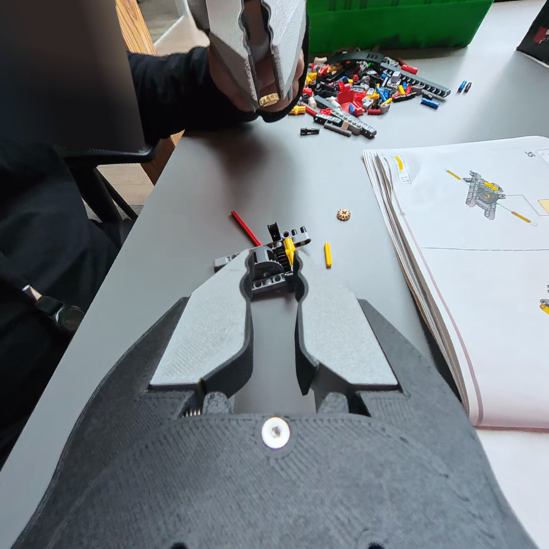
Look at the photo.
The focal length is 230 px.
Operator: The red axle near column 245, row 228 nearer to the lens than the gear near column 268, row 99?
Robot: No
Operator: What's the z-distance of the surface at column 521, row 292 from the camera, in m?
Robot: 0.163 meters.
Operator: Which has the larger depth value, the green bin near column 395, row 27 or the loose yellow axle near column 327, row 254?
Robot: The green bin is further.
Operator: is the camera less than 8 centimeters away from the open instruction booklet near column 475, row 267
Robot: No
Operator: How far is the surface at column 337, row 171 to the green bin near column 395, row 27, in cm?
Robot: Estimated: 33.2 centimeters.
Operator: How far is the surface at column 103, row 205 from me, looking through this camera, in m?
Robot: About 0.461 meters from the camera.
